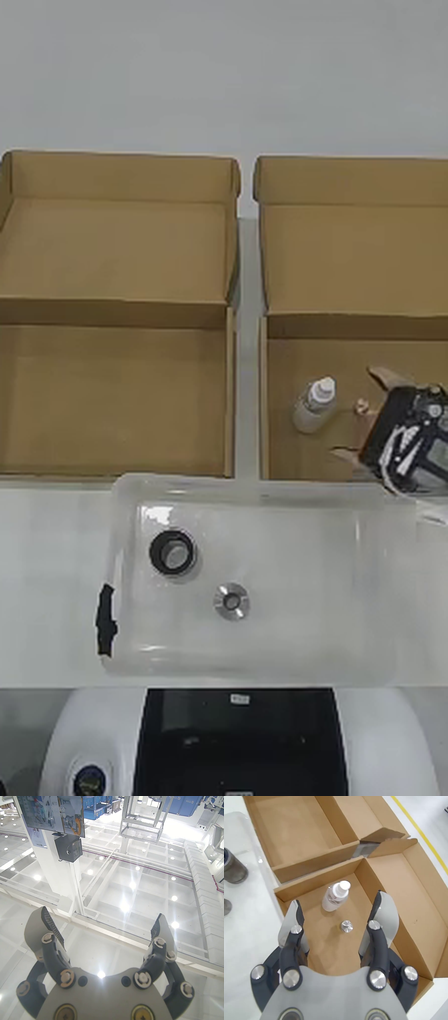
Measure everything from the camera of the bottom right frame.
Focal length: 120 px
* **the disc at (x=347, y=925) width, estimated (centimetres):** 3
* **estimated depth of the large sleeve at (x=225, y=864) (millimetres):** 199
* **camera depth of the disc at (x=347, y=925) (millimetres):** 240
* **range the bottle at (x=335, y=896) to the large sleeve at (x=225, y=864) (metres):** 0.21
